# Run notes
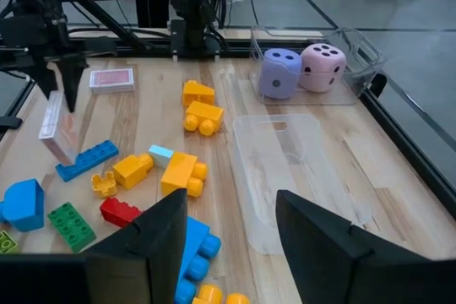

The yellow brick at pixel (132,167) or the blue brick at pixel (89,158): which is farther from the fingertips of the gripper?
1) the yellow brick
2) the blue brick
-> 2
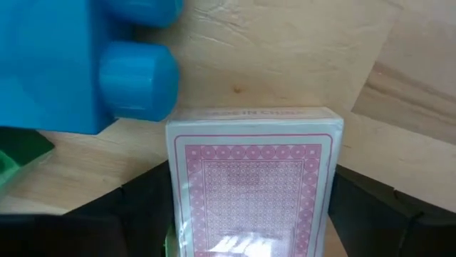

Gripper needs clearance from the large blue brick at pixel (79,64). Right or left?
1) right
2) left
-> 1
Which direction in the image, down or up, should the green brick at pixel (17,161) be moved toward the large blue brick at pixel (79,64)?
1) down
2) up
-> 2
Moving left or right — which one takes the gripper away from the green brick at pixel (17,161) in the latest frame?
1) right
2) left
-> 1
